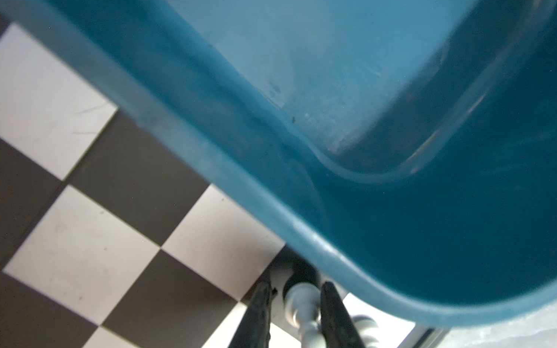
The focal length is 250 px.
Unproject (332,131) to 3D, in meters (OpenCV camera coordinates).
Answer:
(0.023, -0.017, 0.105)

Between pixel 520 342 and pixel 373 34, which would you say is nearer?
pixel 373 34

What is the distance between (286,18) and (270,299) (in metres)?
0.098

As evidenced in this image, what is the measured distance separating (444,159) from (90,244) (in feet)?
0.456

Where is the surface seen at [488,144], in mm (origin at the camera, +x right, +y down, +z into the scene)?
(82, -11, 91)

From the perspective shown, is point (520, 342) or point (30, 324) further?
point (520, 342)

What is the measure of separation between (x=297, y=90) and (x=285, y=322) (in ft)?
0.293

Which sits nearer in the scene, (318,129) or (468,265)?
(468,265)

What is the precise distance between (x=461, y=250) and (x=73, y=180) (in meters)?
0.123

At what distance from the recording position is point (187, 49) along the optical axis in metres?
0.090

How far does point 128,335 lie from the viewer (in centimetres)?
10.2

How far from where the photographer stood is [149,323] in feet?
0.334

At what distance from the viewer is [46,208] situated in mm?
90

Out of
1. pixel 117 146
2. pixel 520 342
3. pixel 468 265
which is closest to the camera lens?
pixel 468 265

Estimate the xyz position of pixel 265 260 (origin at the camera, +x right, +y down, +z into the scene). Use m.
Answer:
(-0.005, 0.031, 0.100)

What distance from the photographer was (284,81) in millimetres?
100

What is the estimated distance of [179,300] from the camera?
0.101 m

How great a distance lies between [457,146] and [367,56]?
5.3 centimetres

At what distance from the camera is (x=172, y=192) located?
0.300 feet

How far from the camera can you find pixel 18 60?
7.9 cm

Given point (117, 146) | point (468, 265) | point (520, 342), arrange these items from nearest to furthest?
1. point (468, 265)
2. point (117, 146)
3. point (520, 342)

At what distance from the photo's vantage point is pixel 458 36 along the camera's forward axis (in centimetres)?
10.0

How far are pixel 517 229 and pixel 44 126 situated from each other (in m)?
0.146
